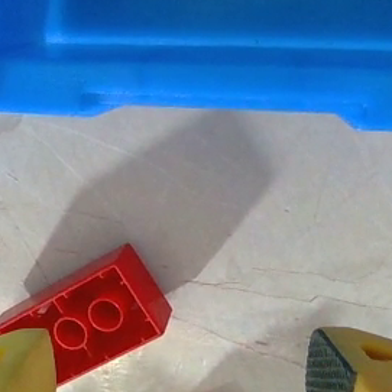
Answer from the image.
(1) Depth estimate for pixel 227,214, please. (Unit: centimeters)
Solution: ~21.4 centimeters.
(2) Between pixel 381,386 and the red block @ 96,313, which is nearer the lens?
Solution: Pixel 381,386.
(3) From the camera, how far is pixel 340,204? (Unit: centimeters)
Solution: ~20.7 centimeters.
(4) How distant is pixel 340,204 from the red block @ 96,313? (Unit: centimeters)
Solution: ~9.7 centimeters.
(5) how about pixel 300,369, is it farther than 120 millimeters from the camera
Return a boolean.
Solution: True
